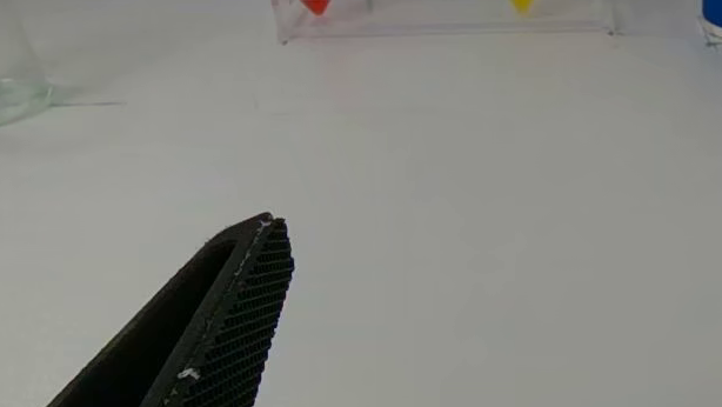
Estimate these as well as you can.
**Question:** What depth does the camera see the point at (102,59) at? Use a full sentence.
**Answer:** From the lens, the point at (102,59) is about 58.9 centimetres away.

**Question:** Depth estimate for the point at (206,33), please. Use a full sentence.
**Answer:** Seen from the camera, the point at (206,33) lies at a depth of 60.6 centimetres.

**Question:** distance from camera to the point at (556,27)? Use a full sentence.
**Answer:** In this image, the depth of the point at (556,27) is roughly 53.4 centimetres.

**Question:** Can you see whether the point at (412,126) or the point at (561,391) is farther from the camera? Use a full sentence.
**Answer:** Ranking the point at (412,126) and the point at (561,391) by depth, the farther comes out as the point at (412,126).

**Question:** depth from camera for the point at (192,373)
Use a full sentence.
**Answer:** Measured from the camera, the point at (192,373) is 9.3 centimetres away.

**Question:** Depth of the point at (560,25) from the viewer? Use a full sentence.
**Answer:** In this image, the depth of the point at (560,25) is roughly 53.4 centimetres.

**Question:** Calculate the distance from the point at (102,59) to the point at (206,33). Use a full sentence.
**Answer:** The point at (102,59) and the point at (206,33) are 7.2 centimetres apart.

